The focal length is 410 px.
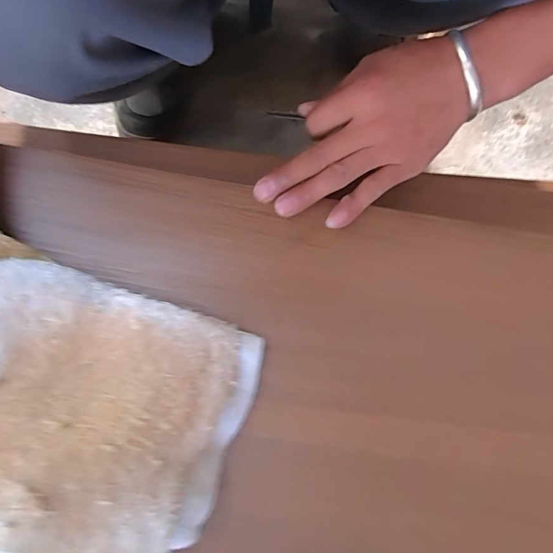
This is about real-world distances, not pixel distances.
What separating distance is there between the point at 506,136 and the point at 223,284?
0.52 metres

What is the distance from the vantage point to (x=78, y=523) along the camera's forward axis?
0.19m

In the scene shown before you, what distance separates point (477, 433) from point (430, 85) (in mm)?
244

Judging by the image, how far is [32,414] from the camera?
201 millimetres

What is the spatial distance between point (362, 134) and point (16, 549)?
29.7cm

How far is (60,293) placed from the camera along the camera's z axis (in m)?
0.23

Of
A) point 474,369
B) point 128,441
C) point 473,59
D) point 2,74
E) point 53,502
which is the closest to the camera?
point 53,502

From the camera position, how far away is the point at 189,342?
24.4 centimetres

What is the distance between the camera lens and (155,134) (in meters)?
0.51

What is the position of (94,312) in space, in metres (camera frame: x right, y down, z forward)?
(-0.109, 0.021, 0.235)

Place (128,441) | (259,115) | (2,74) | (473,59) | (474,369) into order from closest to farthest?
(128,441) < (2,74) < (473,59) < (474,369) < (259,115)

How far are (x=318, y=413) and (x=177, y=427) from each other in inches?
4.38

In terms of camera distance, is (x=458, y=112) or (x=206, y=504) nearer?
(x=206, y=504)

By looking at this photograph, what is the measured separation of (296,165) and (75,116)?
41.4cm

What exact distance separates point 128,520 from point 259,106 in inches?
21.28

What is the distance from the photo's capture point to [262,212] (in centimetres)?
29.9

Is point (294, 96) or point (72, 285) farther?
point (294, 96)

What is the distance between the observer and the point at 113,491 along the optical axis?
19.9cm

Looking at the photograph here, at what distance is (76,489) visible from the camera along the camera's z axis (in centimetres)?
19.0

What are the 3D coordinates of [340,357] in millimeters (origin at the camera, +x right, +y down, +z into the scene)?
(44, 55, 299)

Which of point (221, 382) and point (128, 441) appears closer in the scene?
point (128, 441)

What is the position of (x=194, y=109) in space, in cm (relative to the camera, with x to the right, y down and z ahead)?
(-11.7, -23.8, 54.6)

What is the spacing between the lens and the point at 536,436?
0.32 metres
